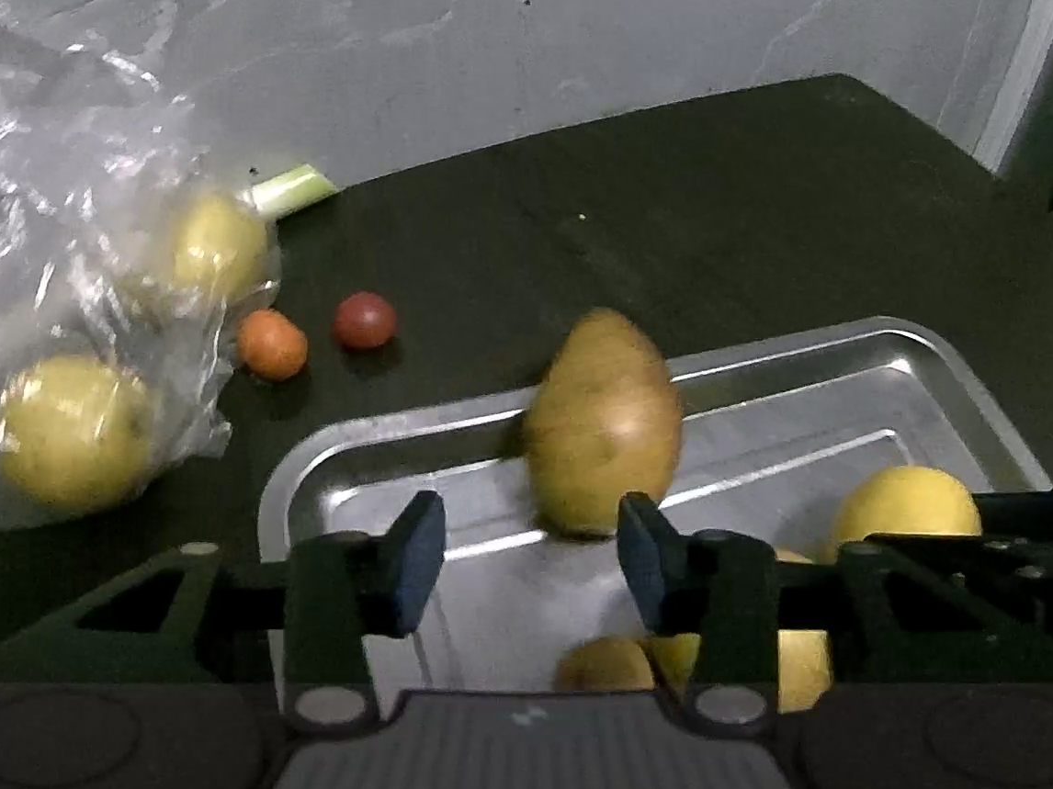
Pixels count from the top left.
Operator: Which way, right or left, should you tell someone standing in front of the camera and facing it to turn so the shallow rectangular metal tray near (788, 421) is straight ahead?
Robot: left
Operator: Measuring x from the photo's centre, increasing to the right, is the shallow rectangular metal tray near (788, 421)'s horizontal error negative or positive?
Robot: positive
